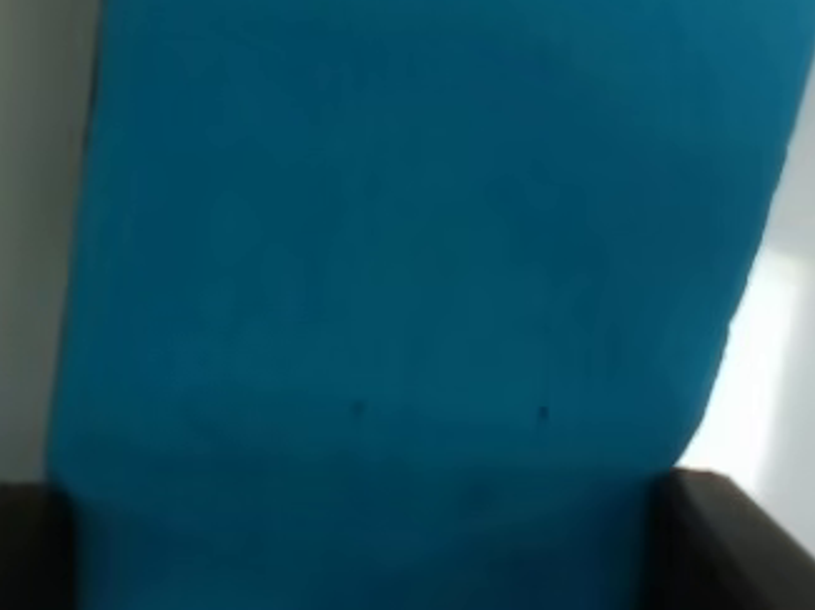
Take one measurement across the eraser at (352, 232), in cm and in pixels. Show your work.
Physical span ~ 4.9 cm
Opposite edges: (82, 205), (748, 272)
Span in pixels = sqrt((748 - 82)**2 + (272 - 205)**2) = 669 px
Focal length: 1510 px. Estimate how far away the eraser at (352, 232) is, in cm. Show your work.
Distance = focal length * physical span / span in pixels = 1510 * 4.9 / 669 = 11.1 cm
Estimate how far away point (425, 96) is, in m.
0.107
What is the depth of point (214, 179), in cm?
10.8
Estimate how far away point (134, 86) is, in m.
0.106
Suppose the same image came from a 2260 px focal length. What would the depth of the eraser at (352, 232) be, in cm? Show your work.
Distance = focal length * physical span / span in pixels = 2260 * 4.9 / 669 = 16.6 cm
